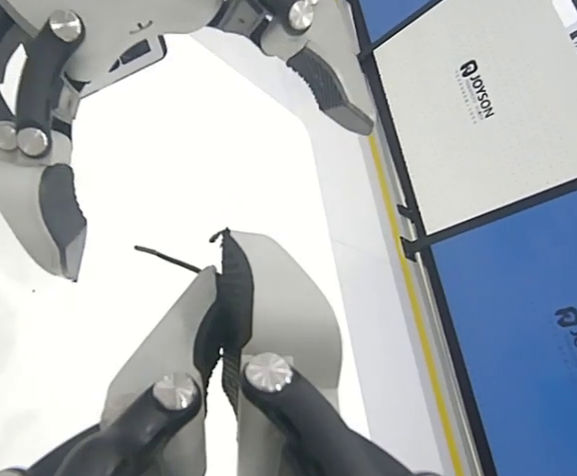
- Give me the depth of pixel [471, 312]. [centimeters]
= 238.9
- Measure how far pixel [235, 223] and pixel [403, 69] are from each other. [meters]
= 2.746
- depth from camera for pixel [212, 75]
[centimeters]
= 52.3
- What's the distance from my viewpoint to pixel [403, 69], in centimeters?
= 291.4
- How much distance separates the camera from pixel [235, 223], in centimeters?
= 45.6
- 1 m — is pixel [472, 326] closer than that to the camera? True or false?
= false
